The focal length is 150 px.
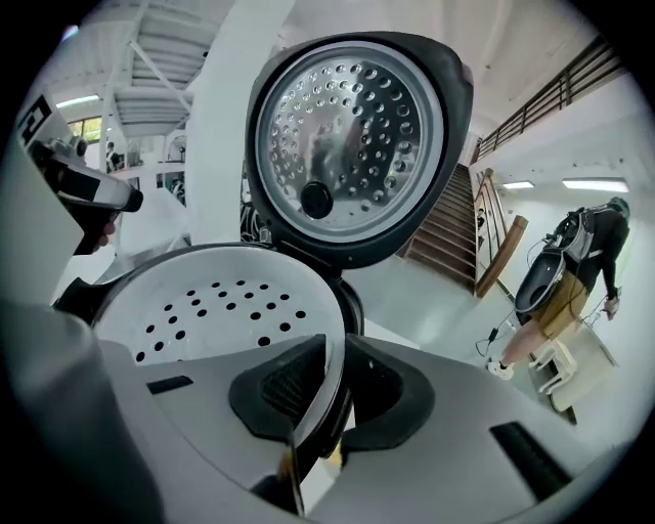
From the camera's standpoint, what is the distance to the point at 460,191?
302.6 cm

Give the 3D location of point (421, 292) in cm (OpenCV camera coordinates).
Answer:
(103.6, 37.7, 170.2)

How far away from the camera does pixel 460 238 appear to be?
228.5 cm

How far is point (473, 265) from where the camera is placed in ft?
6.624

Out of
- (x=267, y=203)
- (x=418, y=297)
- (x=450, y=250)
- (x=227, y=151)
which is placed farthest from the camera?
(x=450, y=250)

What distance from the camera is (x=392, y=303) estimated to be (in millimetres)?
1538

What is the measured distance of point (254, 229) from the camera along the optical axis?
1.355 metres

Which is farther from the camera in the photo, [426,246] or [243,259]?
[426,246]

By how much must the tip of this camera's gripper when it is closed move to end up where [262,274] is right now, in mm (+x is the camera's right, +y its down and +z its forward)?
(-79, -37, 65)

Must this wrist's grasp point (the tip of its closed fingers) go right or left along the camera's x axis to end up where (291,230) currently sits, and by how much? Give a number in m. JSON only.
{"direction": "left", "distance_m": 0.055}

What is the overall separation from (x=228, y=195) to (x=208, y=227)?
0.203 meters

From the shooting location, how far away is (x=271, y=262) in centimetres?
17.3

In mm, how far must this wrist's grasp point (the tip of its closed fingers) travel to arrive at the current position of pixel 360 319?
75

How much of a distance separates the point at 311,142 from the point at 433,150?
0.129 m

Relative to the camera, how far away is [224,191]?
0.669m

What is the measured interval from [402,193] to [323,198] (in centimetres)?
8.9

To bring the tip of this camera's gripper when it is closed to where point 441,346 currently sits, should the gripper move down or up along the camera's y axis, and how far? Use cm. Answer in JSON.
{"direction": "down", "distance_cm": 79.4}

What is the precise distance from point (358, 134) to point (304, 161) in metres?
0.073

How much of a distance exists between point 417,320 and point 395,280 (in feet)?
1.734

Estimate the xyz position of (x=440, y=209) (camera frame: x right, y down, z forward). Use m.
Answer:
(2.121, -1.039, 2.672)

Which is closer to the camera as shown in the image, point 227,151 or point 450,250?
point 227,151

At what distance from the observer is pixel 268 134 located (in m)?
0.167

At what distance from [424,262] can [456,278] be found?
0.593m

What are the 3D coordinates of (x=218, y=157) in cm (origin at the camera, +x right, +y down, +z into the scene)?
(-55.7, -49.7, 55.0)

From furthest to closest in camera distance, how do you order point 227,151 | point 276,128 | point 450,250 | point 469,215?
point 469,215, point 450,250, point 227,151, point 276,128

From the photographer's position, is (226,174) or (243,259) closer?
(243,259)

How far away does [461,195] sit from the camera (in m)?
2.934
